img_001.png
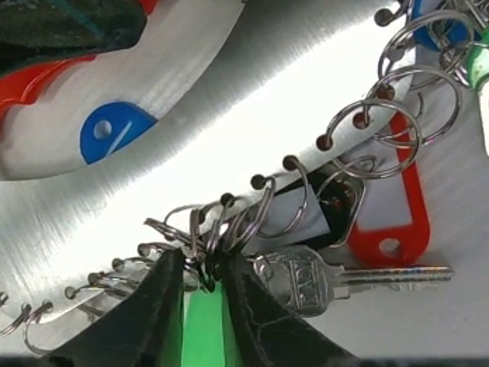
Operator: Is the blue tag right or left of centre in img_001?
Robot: Left
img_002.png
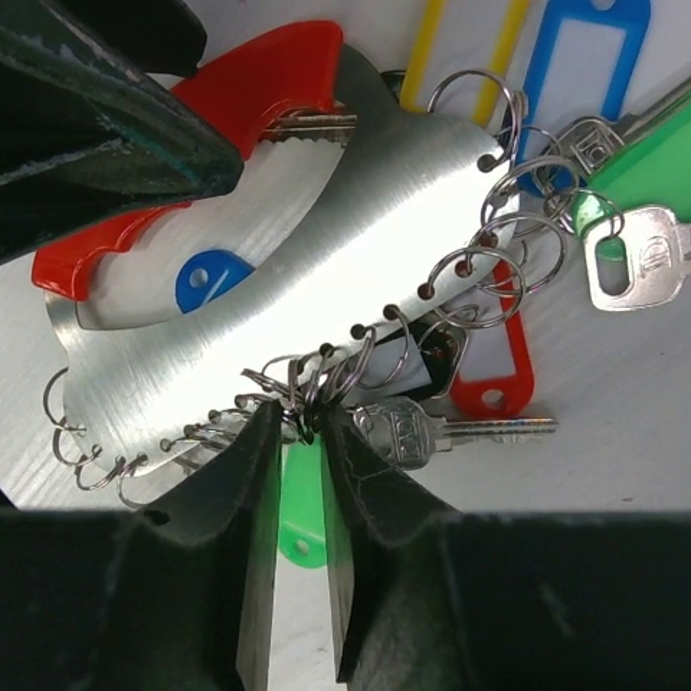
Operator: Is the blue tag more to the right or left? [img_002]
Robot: Left
